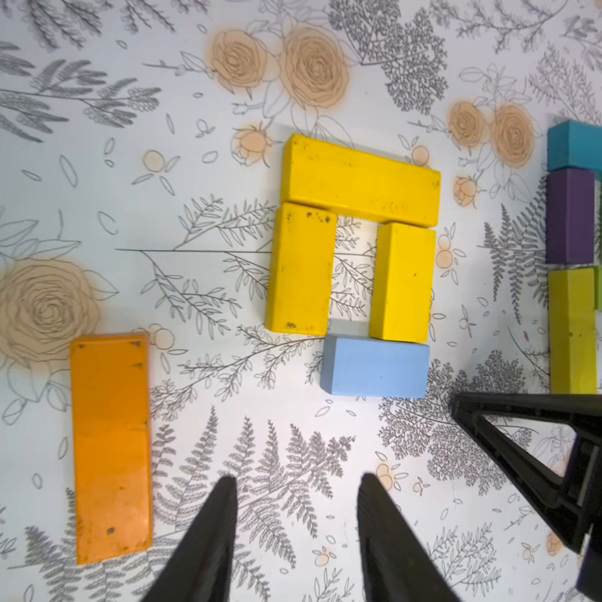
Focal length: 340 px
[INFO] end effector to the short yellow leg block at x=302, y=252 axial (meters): 0.096
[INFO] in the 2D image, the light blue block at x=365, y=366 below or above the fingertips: above
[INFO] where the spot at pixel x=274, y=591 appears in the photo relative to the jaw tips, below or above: below
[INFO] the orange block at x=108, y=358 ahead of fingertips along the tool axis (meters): 0.053
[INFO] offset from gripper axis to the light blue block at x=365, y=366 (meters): 0.039 to the right, then 0.023 down
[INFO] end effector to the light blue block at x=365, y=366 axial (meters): 0.082
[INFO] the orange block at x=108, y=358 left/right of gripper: left
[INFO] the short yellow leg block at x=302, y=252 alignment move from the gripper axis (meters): 0.005 to the right, then 0.032 up
